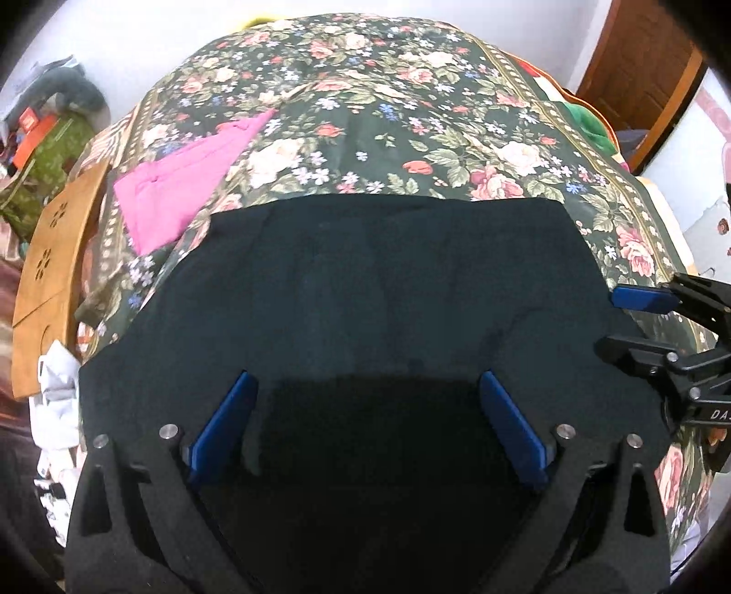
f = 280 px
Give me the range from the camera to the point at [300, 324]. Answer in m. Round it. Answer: 0.13 m
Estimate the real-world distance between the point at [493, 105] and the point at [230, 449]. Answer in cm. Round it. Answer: 45 cm
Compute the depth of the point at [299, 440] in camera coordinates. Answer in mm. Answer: 97 mm
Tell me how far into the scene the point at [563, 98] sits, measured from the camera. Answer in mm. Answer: 301 mm
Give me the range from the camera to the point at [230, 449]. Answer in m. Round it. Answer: 0.07 m
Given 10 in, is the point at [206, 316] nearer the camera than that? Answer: yes
